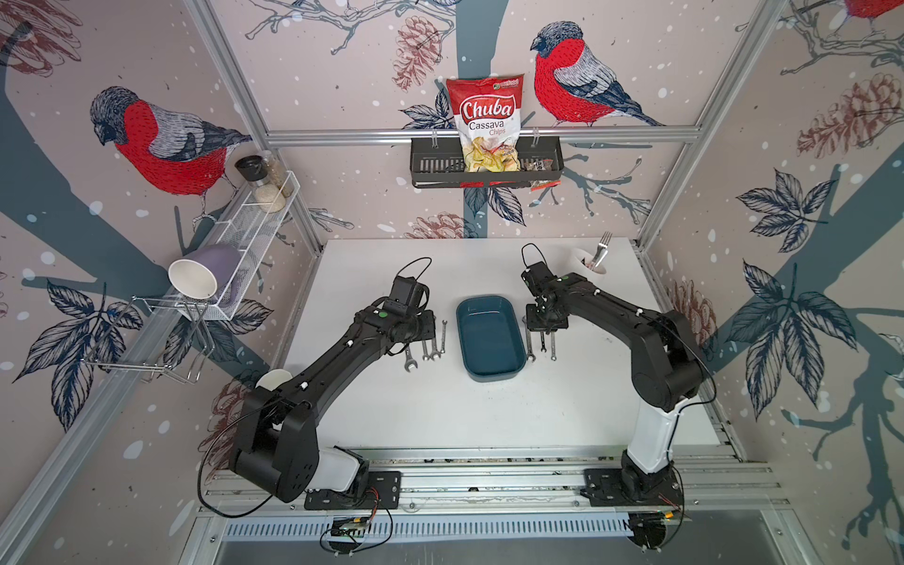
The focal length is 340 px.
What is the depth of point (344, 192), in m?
1.121
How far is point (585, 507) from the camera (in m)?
0.727
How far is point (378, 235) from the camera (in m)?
1.255
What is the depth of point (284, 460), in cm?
41.4
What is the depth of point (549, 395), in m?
0.890
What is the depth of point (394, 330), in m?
0.608
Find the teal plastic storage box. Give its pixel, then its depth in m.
(489, 330), 1.003 m
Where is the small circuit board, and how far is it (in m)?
(356, 527), 0.708 m
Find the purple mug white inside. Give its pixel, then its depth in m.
(219, 269), 0.617 m
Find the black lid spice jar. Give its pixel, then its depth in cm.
(270, 199), 84.5 cm
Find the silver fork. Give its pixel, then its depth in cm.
(603, 246), 105.2 cm
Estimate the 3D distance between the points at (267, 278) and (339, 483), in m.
0.625
